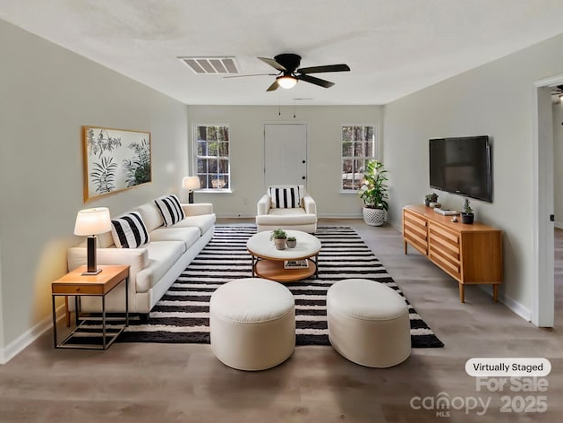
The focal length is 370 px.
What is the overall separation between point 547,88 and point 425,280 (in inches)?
86.4

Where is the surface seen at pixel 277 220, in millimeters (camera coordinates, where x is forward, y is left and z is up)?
(5773, 71, -148)

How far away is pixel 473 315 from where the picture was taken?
3.27 metres

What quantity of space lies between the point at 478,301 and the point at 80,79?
14.5 ft

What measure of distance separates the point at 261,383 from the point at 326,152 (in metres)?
6.14

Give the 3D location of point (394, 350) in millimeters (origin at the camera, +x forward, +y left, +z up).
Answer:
(2475, -763, -942)

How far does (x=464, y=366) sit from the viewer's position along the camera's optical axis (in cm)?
249

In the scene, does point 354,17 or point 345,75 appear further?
point 345,75

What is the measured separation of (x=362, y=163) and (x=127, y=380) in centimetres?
664

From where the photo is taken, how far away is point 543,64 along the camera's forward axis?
2936 millimetres

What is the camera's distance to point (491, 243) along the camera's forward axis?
3468 mm

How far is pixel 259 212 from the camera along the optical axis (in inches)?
237

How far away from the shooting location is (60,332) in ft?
9.87

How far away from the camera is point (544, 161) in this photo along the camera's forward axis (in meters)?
3.00

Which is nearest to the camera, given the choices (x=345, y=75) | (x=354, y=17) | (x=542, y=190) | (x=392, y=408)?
(x=392, y=408)

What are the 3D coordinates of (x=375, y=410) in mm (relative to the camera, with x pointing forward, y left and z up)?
(2075, -533, -1125)

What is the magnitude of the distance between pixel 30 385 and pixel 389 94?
233 inches

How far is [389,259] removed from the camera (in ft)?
16.3

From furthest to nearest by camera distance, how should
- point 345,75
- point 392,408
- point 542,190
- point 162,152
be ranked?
point 162,152, point 345,75, point 542,190, point 392,408

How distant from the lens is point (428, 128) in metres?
5.27

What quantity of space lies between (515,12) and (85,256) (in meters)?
3.75

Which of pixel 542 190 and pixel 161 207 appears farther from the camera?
pixel 161 207
